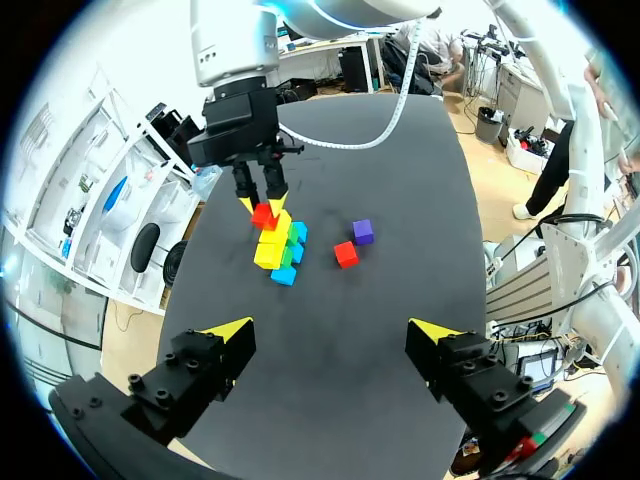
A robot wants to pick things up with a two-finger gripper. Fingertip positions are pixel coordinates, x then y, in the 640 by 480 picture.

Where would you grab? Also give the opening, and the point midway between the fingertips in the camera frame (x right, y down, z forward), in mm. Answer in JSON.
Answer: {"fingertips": [[349, 238], [377, 231]], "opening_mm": 50, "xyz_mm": [60, -17, 367]}

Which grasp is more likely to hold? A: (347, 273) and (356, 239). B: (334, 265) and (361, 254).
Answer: B

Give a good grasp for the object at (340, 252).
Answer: [[333, 262], [361, 252]]

